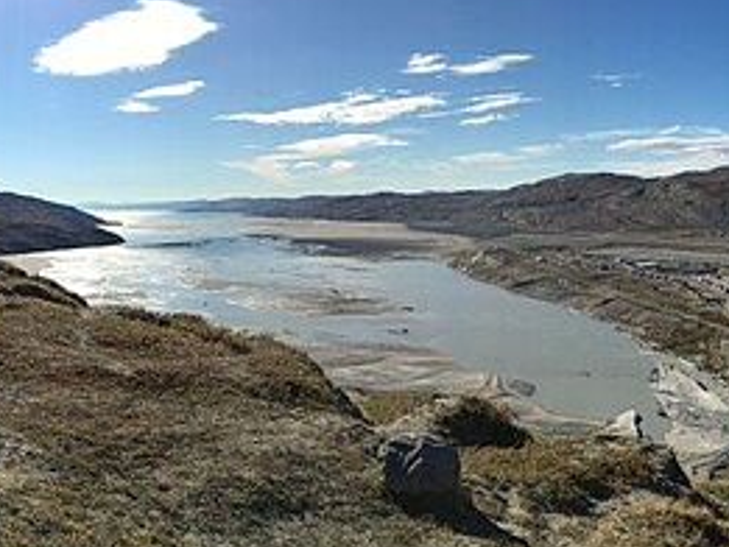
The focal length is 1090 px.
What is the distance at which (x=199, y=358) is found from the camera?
3475 centimetres

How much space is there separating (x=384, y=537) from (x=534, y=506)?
4577 mm

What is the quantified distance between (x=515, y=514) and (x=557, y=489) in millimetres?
2085

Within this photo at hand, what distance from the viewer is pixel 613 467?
90.4 feet

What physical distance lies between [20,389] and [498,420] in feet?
42.5

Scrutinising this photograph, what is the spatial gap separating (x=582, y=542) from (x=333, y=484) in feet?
17.9

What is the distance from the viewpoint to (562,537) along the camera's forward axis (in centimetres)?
2286

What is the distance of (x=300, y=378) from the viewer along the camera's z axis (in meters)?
34.0

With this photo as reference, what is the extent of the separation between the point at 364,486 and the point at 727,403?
36984mm

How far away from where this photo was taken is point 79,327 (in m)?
36.8

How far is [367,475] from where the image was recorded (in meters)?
24.6

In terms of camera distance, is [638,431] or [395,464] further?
[638,431]

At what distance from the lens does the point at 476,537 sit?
21804mm

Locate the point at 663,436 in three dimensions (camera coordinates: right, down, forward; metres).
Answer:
(13.87, 7.63, 48.84)

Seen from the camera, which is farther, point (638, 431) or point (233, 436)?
point (638, 431)

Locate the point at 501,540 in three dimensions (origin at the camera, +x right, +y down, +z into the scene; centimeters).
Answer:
(282, 539, 2190)

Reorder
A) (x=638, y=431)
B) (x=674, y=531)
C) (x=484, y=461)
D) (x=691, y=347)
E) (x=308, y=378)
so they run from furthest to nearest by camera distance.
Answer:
1. (x=691, y=347)
2. (x=638, y=431)
3. (x=308, y=378)
4. (x=484, y=461)
5. (x=674, y=531)

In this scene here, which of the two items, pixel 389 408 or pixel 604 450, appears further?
pixel 389 408

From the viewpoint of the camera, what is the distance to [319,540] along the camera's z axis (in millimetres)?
21032

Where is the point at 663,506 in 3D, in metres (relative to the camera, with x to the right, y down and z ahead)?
(7.09, 5.57, 24.97)

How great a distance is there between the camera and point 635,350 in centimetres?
7646

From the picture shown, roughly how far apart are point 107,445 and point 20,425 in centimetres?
201

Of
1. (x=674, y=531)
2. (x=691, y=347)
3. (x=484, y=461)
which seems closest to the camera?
(x=674, y=531)
